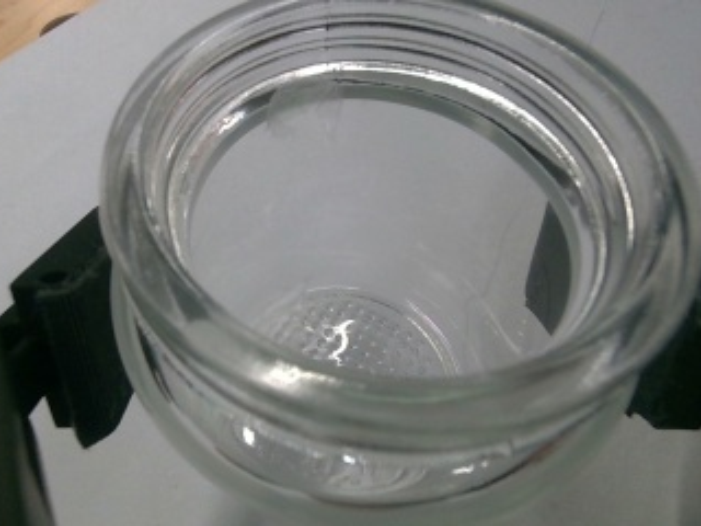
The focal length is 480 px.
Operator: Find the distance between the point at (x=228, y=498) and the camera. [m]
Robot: Approximately 0.152 meters
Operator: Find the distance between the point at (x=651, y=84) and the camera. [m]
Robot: Approximately 0.300 meters
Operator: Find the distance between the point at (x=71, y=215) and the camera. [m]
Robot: Approximately 0.207 meters
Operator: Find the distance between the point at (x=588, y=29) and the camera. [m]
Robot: Approximately 0.330 meters
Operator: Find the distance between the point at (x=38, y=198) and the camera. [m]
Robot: Approximately 0.211 meters
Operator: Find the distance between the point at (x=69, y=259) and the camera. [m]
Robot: Approximately 0.076 meters
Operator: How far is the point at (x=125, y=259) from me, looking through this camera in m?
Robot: Approximately 0.079 meters
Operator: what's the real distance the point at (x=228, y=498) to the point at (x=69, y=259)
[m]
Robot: Approximately 0.109 meters
